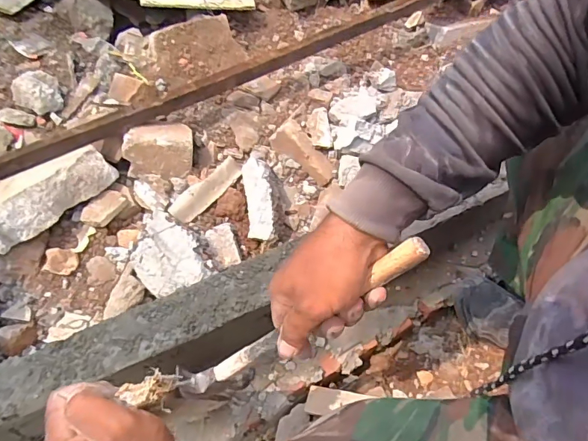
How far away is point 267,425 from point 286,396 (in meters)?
0.07

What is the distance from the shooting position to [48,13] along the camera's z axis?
1129mm

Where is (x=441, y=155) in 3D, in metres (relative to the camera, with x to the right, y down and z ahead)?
(0.114, -0.050, 0.325)

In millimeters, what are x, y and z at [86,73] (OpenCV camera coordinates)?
(-488, -346, 1042)

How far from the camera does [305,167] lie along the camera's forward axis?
96.1 centimetres

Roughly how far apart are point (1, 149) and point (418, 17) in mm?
1088

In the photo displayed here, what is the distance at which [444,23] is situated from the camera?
1188mm

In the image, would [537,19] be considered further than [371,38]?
No

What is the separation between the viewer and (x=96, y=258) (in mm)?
853

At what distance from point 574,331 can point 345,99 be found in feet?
2.74

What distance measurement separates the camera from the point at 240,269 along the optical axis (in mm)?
634

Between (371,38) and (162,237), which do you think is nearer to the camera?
(162,237)

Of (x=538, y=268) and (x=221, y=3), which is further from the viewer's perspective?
(x=221, y=3)

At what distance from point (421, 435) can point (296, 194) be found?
0.70m

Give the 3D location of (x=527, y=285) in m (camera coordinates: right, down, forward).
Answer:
(0.287, 0.079, 0.512)

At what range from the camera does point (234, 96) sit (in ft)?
3.38

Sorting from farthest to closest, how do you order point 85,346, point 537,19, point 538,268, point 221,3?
1. point 221,3
2. point 85,346
3. point 538,268
4. point 537,19

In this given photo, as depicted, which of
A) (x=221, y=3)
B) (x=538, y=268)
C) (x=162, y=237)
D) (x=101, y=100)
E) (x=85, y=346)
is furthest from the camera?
(x=221, y=3)

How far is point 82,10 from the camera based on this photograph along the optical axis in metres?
1.10

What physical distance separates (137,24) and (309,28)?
48.0 cm

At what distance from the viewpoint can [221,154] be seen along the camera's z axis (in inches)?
38.34

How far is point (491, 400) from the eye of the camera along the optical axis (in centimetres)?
35.6

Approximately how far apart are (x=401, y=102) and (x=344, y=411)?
2.889 feet
